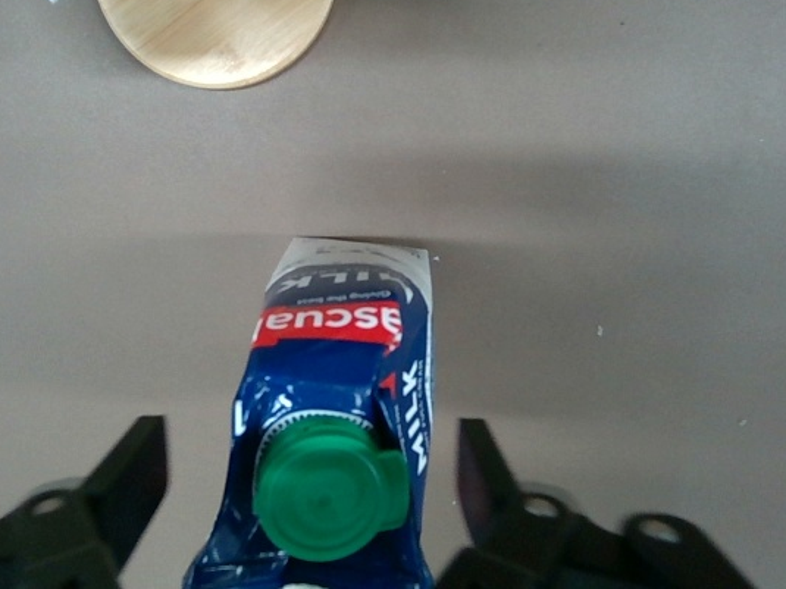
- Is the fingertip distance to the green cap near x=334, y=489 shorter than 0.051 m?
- Yes.
